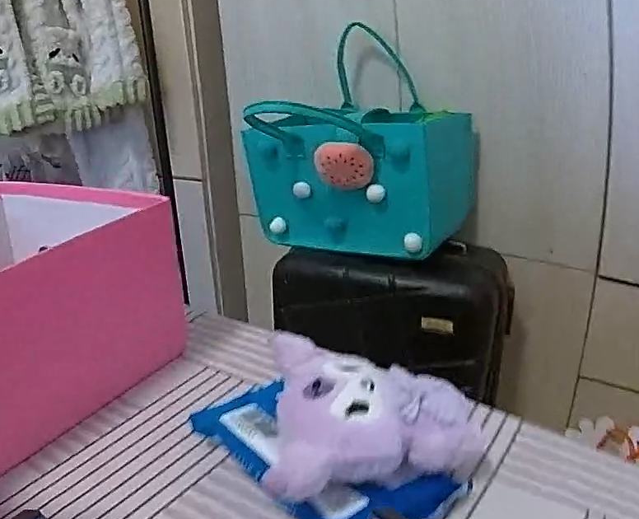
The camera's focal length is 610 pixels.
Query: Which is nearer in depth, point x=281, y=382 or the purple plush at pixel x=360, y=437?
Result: the purple plush at pixel x=360, y=437
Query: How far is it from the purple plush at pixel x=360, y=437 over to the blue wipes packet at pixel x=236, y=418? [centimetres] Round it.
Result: 8 centimetres
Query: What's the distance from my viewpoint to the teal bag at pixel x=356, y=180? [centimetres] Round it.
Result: 87 centimetres
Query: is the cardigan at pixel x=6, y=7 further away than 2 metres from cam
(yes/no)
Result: no
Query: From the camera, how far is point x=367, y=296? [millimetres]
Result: 903 millimetres
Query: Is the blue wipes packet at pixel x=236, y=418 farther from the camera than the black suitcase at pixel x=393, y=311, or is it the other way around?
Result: the black suitcase
